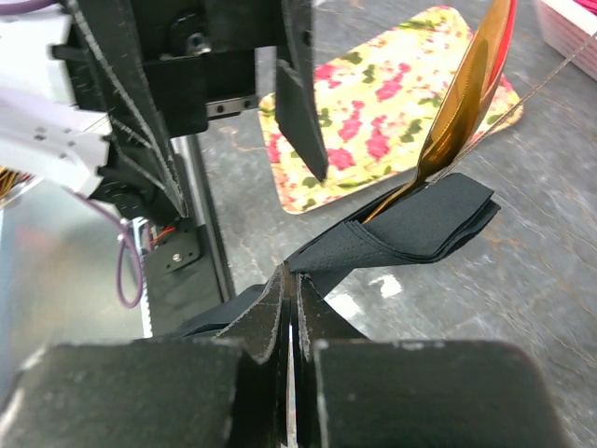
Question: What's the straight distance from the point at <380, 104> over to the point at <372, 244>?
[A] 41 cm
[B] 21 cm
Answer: A

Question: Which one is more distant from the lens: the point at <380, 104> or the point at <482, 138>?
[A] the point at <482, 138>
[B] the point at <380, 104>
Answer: B

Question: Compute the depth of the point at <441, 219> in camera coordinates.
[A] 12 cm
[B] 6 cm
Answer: A

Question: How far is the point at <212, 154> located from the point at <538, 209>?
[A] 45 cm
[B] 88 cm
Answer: A

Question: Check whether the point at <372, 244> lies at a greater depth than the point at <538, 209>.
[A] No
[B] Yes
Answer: A

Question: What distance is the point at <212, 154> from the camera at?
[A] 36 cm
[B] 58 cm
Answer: B

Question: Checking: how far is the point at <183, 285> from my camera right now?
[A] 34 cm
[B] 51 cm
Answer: B

